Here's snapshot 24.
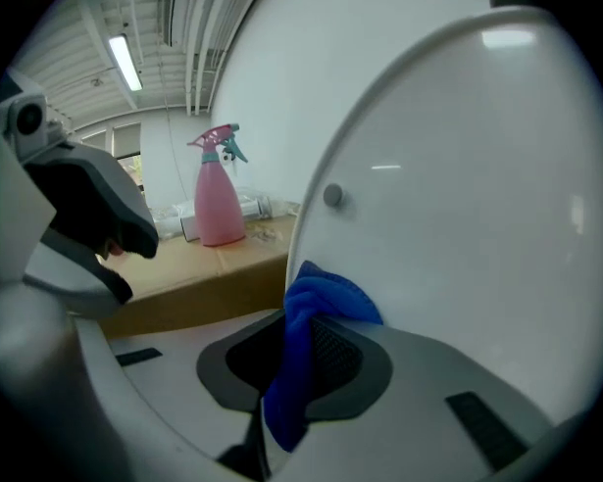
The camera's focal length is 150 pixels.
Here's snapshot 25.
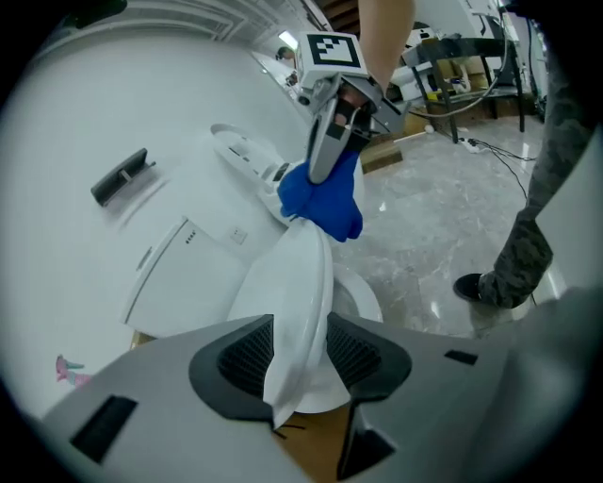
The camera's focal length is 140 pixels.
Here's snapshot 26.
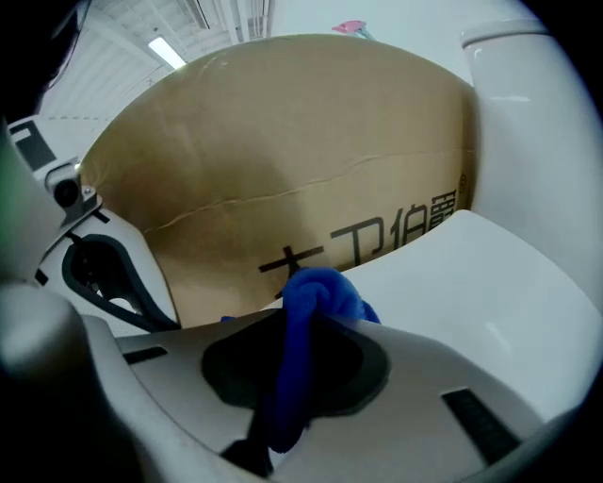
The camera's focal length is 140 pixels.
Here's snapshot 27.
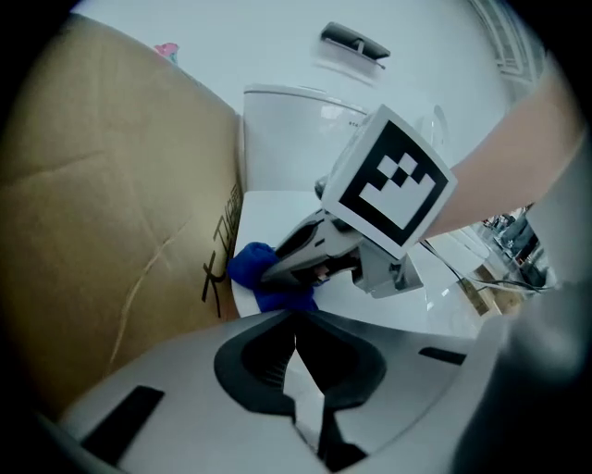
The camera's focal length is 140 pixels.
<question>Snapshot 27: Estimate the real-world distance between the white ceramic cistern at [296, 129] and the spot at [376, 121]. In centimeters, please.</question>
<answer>33.7 cm</answer>
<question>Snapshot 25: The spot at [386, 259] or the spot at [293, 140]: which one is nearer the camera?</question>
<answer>the spot at [386, 259]</answer>
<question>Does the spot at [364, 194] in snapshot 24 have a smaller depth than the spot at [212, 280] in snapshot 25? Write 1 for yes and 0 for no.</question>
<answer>1</answer>
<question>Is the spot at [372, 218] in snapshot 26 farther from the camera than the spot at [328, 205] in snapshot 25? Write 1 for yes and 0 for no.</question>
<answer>0</answer>
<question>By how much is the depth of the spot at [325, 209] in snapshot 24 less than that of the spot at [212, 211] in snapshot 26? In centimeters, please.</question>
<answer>2.3 cm</answer>
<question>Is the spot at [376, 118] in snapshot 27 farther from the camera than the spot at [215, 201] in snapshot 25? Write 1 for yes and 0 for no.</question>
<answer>0</answer>
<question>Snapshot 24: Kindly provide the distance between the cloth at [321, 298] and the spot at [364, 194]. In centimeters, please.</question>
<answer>7.4 cm</answer>
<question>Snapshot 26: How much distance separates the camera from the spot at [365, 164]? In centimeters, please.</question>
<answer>12.9 cm</answer>
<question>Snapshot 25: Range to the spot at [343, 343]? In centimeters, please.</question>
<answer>7.3 cm</answer>
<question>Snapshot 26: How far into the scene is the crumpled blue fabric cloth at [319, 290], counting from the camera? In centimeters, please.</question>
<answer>10.1 cm</answer>
